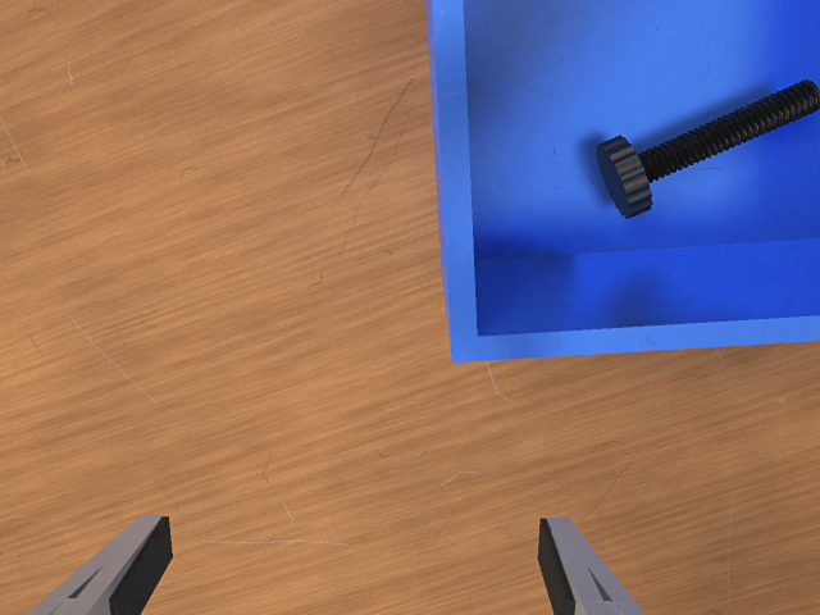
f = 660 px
In the camera's picture, would you move the gripper up or down to point at the bolt? Answer in a sentence.
=> In the camera picture, the vertical way to aim at the bolt is up.
What horizontal-and-vertical displacement aligns the gripper with the bin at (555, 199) in inches? Answer in a sentence.
=> Relative to where the gripper currently aims, the bin lies 1.9 inches to the right and 2.2 inches up.
In the left-right direction, how far is the bolt from the fingers in inches? Answer in a sentence.
=> The left-right offset of the bolt with respect to the end effector is 3.0 inches to the right.
Is the point at (598, 382) inside 6.7 inches of the manipulator's finger tips?
=> Yes.
